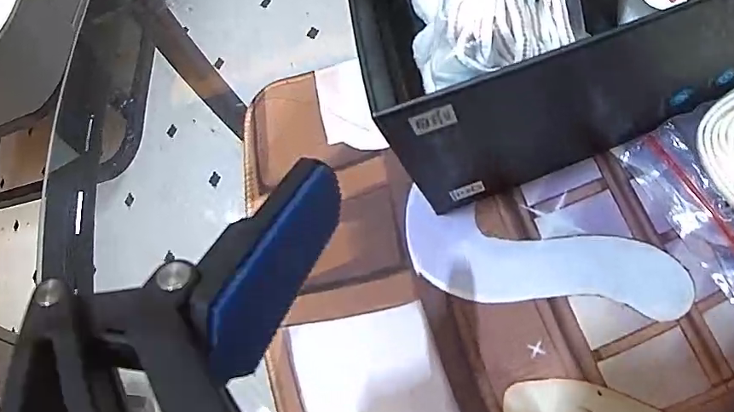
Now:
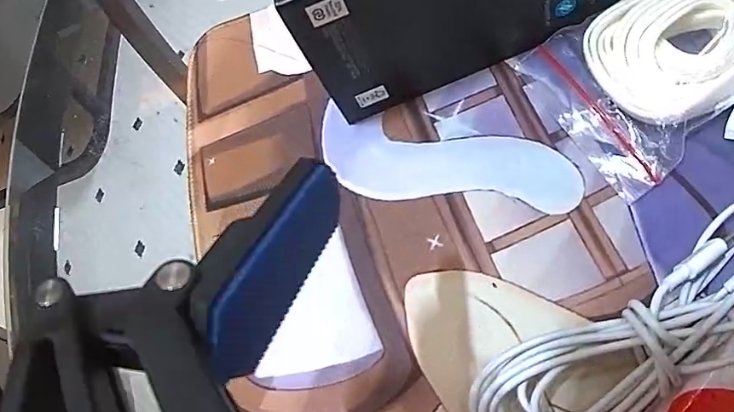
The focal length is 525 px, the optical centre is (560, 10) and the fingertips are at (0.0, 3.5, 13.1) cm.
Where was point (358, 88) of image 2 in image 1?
[454, 184]
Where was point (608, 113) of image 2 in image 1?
[721, 214]
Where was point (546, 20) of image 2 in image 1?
[659, 110]
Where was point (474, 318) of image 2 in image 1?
out of view
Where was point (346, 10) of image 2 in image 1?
[454, 118]
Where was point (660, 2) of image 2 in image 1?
out of view
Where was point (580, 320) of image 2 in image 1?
out of view
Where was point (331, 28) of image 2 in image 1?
[434, 134]
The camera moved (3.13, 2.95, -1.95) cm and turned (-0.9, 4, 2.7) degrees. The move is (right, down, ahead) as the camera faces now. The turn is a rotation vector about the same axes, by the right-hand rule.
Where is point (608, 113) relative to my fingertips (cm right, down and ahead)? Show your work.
Match in image 1: (721, 214)
Lens distortion: too large to triangulate
Estimated depth ≈ 19.7 cm
Right of the camera = (x - centre x) · depth / focal length = (608 - 560) · 19.7 / 525 = 1.8 cm
Down from the camera = (y - centre y) · depth / focal length = (113 - 10) · 19.7 / 525 = 3.9 cm
From the fingertips = (right, down, depth) - fingertips = (1.8, 3.9, 19.7) - (0.0, 3.5, 13.1) = (1.8, 0.4, 6.6) cm
Between the fingers? no
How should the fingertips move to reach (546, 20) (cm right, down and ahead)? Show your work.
Match in image 1: (659, 110)
Lens distortion: small
Corrected for the turn = (659, 110) rotated by (0.9, -4, -2.7) degrees = (626, 97)
Parallax in x = 626 - 546 = 80 px
Pixels from centre = 626 - 560 = 66 px
Depth = (focal length · move right - pixels from centre · move ahead) / parallax = (525 · 3.13 - 66 · (-1.95)) / 80 = (1643.25 - (-128.7)) / 80 = 1771.95 / 80 = 22.1 cm
Right of the camera = (x - centre x) · depth / focal length = (546 - 560) · 22.1 / 525 = -0.6 cm
Down from the camera = (y - centre y) · depth / focal length = (20 - 10) · 22.1 / 525 = 0.4 cm
From the fingertips = (right, down, depth) - fingertips = (-0.6, 0.4, 22.1) - (0.0, 3.5, 13.1) = (-0.6, -3.1, 9.0) cm
Between the fingers? no
